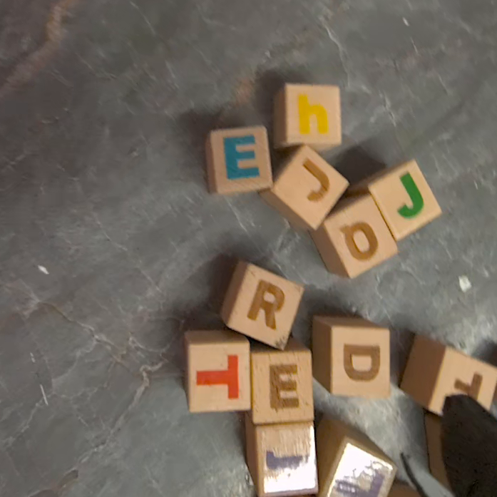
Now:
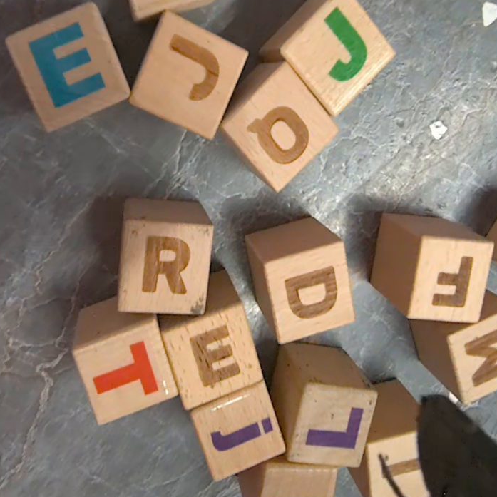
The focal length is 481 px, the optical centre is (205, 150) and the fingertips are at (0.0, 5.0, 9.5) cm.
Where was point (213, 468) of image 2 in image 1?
[260, 484]
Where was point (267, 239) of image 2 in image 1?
[332, 318]
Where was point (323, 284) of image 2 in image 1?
[370, 357]
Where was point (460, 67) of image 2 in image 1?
[484, 243]
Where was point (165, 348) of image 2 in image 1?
[250, 366]
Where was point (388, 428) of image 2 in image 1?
out of view
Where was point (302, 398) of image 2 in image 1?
[339, 448]
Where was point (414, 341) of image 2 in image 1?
[428, 453]
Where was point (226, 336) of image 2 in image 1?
[295, 372]
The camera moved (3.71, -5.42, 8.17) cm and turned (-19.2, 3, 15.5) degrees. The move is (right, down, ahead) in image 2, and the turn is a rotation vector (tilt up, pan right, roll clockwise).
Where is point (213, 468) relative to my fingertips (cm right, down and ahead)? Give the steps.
Match in image 1: (260, 484)
Lens distortion: small
With the camera's turn undone = (260, 484) rotated by (19.2, -3, -15.5) degrees = (283, 266)
Parallax in y = 266 - 468 = -202 px
Pixels from centre = 266 - 150 = 116 px
Depth = (focal length * move down - pixels from centre * move ahead) / parallax = (481 * (-5.42) - 116 * 8.17) / (-202) = (-2607.02 - 947.72) / (-202) = -3554.74 / (-202) = 17.6 cm
Right of the camera ≈ 0.3 cm
Down from the camera ≈ 10.9 cm
From the fingertips = (right, down, depth) - fingertips = (0.3, 10.9, 17.6) - (0.0, 5.0, 9.5) = (0.3, 5.9, 8.1) cm
Between the fingers? no
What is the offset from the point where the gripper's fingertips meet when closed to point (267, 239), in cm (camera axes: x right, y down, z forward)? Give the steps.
Match in image 1: (332, 318)
Lens distortion: small
With the camera's turn undone = (332, 318) rotated by (19.2, -3, -15.5) degrees = (317, 117)
Parallax in y = 117 - 239 = -122 px
Pixels from centre = 117 - 150 = -33 px
Depth = (focal length * move down - pixels from centre * move ahead) / parallax = (481 * (-5.42) - (-33) * 8.17) / (-122) = (-2607.02 - (-269.61)) / (-122) = -2337.41 / (-122) = 19.2 cm
Right of the camera ≈ 2.5 cm
Down from the camera ≈ 3.3 cm
From the fingertips = (right, down, depth) - fingertips = (2.5, 3.3, 19.2) - (0.0, 5.0, 9.5) = (2.5, -1.7, 9.7) cm
Between the fingers? no
